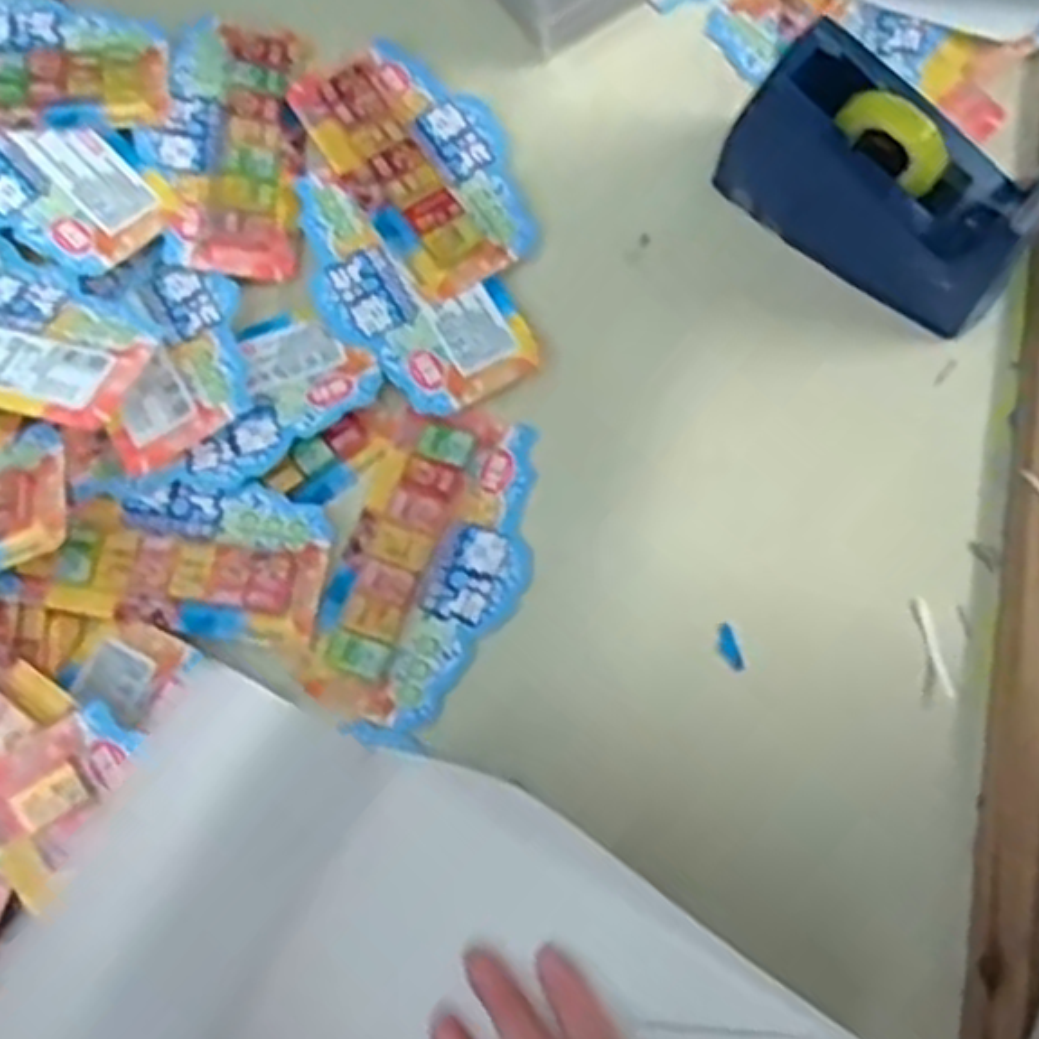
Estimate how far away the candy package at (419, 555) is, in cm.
51.8
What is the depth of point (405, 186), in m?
0.565
